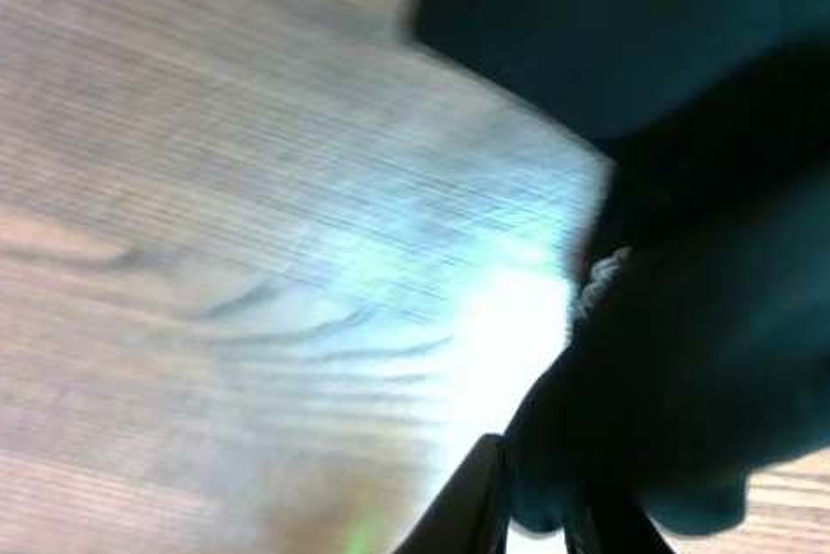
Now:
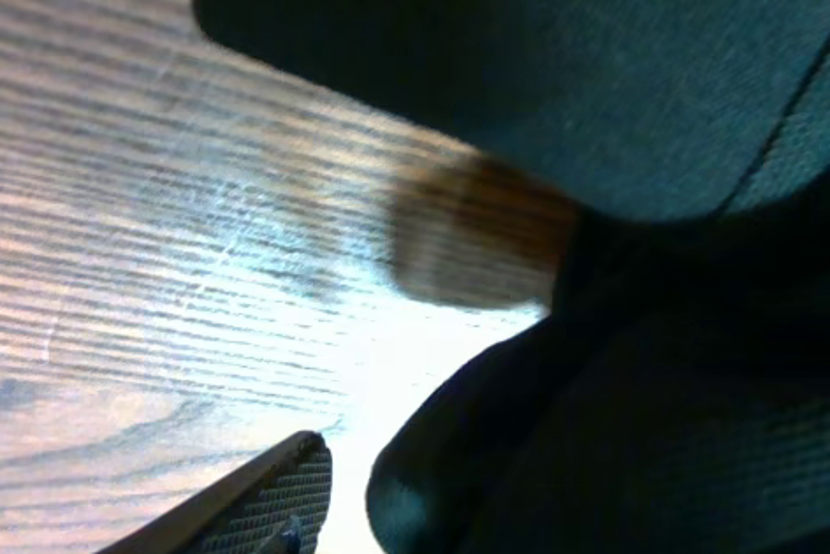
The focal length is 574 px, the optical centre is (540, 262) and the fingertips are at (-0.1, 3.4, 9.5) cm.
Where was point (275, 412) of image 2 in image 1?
[411, 326]
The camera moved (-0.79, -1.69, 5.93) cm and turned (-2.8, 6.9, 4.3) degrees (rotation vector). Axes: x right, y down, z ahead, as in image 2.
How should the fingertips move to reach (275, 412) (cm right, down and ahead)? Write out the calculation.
Same point in image 1: (411, 326)
Lens distortion: small
Corrected for the turn = (411, 326) rotated by (2.8, -6.9, -4.3) degrees = (341, 312)
Shift in y = 312 - 412 = -100 px
Pixels from centre = 312 - 262 = 50 px
Depth = (focal length · move down - pixels from centre · move ahead) / shift = (574 · (-1.69) - 50 · 5.93) / (-100) = (-970.06 - 296.5) / (-100) = -1266.56 / (-100) = 12.7 cm
Right of the camera = (x - centre x) · depth / focal length = (275 - 540) · 12.7 / 574 = -5.9 cm
Down from the camera = (y - centre y) · depth / focal length = (412 - 262) · 12.7 / 574 = 3.3 cm
Offset = (right, down, depth) - fingertips = (-5.9, 3.3, 12.7) - (-0.1, 3.4, 9.5) = (-5.8, -0.1, 3.2) cm
Is that point where the fingertips would close? no
